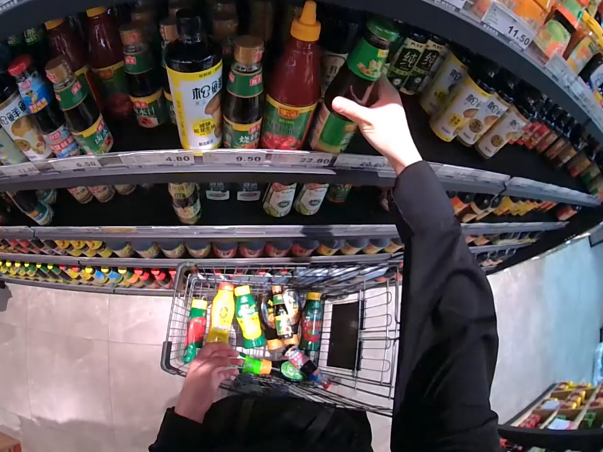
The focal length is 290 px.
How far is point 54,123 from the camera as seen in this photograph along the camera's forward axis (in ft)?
0.869

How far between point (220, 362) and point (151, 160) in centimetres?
35.0

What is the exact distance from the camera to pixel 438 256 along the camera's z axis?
31.4cm

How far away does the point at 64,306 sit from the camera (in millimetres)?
1141

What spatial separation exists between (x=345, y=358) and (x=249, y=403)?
411 mm

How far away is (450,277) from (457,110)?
33.5 cm

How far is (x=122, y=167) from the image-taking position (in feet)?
1.236

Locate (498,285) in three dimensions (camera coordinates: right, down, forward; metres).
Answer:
(1.457, 0.422, 1.693)

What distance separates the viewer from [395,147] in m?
0.331

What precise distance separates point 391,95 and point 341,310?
73.3 cm

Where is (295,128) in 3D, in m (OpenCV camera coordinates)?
(-0.006, -0.128, 0.364)

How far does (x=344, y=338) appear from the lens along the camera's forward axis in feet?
2.846

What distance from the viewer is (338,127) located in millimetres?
377

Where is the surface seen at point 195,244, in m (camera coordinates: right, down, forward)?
(-0.338, 0.061, 0.869)

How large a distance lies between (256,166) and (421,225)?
0.252 metres

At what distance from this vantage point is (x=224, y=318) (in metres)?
0.918

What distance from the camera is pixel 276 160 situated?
41.8 centimetres

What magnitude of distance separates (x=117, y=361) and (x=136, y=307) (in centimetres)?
32.6
